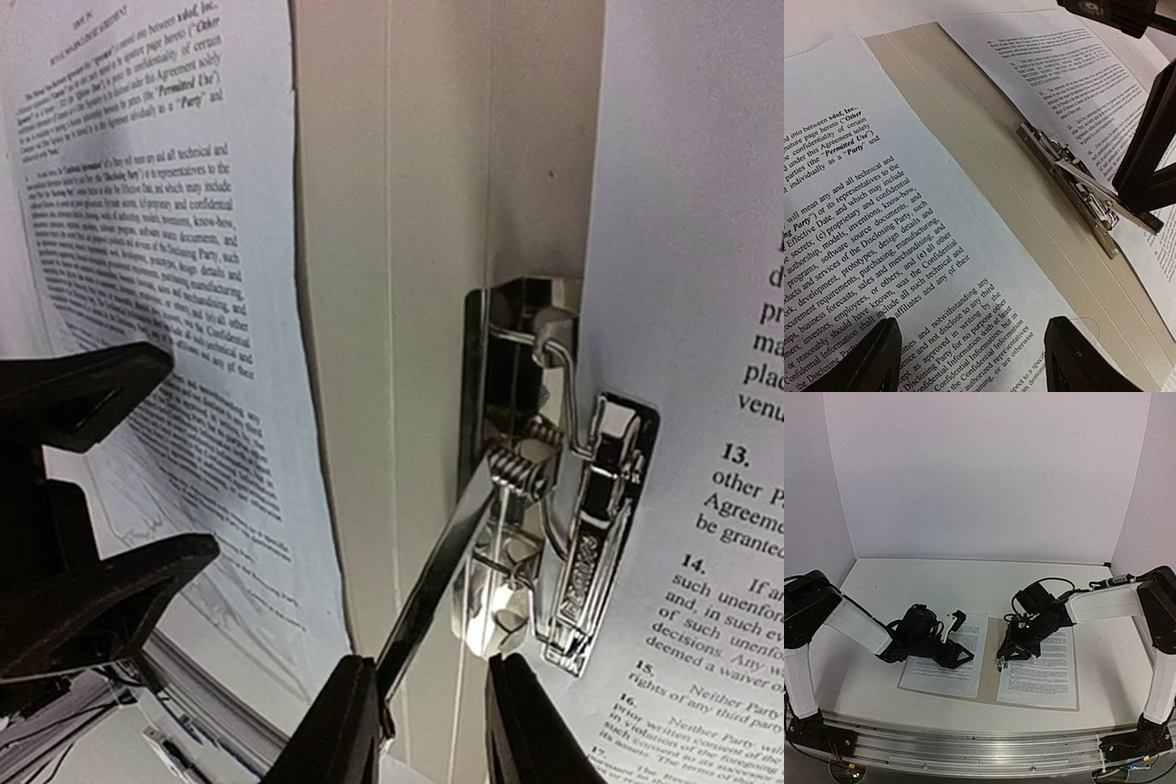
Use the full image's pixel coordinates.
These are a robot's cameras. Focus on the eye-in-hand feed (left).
The arm brings its fingertips to the clip at pixel <590, 492> by translating the gripper 1.0 inches to the right, 1.3 inches up and 0.5 inches forward.
